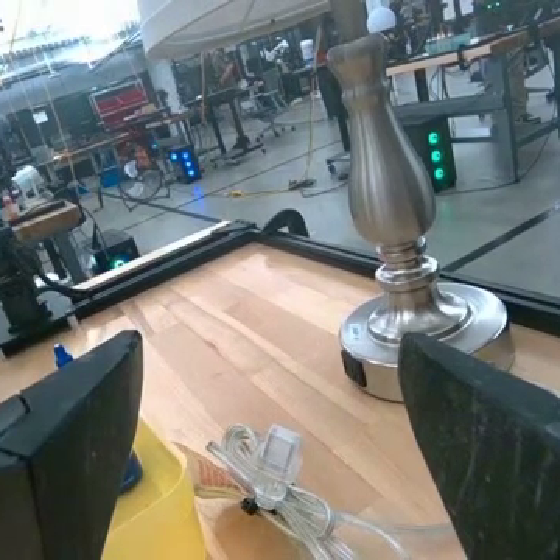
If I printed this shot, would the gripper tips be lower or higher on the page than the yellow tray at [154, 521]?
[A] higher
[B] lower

[A]

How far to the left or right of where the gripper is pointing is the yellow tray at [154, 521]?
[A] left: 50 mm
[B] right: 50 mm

[A]

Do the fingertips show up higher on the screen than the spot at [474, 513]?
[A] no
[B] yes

[B]

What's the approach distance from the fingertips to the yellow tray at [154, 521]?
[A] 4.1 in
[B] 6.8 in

[A]

